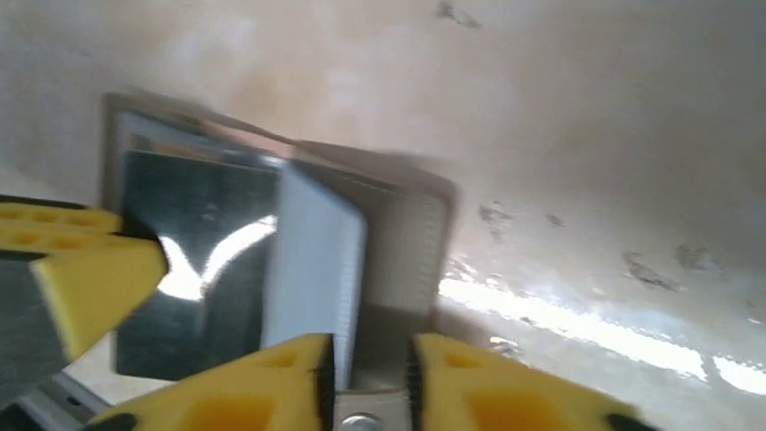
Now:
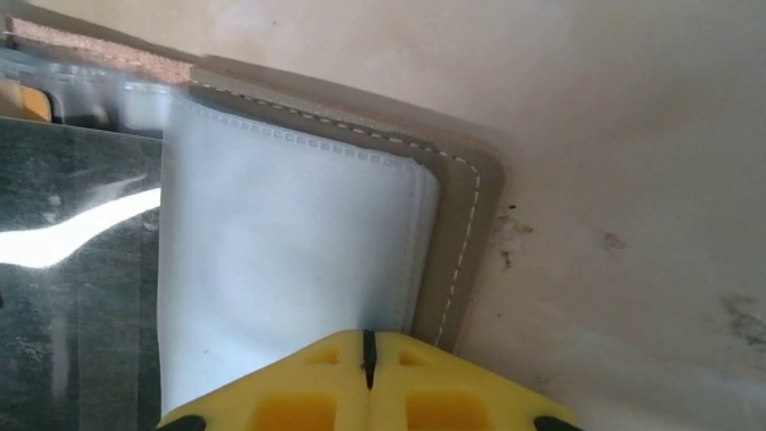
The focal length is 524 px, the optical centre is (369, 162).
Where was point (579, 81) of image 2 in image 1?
[527, 126]
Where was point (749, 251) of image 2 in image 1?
[633, 222]
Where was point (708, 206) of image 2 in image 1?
[606, 195]
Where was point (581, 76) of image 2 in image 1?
[527, 123]
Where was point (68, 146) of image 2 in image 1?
[244, 175]
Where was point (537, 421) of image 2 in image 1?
on the gripper
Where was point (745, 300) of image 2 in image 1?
[637, 254]
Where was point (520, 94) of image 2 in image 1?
[496, 135]
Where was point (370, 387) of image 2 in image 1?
on the gripper
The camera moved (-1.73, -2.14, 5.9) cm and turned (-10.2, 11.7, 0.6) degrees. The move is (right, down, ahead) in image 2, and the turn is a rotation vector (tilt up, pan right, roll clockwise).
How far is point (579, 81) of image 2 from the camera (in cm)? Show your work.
Same point in image 1: (527, 126)
Lens distortion: small
Without the rotation = (527, 126) rotated by (10.2, -11.7, -0.6) degrees = (417, 32)
Parallax in x = 417 − 579 = -162 px
Pixels from centre = 417 − 369 = 48 px
Depth = (focal length × move right − pixels from centre × move ahead) ÷ parallax = (524 × (-1.73) − 48 × 5.9) ÷ (-162) = (-906.52 − 283.2) ÷ (-162) = -1189.72 ÷ (-162) = 7.3 cm
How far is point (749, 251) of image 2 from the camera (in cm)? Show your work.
Same point in image 1: (633, 222)
Lens distortion: small
Without the rotation = (633, 222) rotated by (10.2, -11.7, -0.6) degrees = (509, 125)
Parallax in x = 509 − 749 = -240 px
Pixels from centre = 509 − 369 = 140 px
Depth = (focal length × move right − pixels from centre × move ahead) ÷ parallax = (524 × (-1.73) − 140 × 5.9) ÷ (-240) = (-906.52 − 826) ÷ (-240) = -1732.52 ÷ (-240) = 7.2 cm
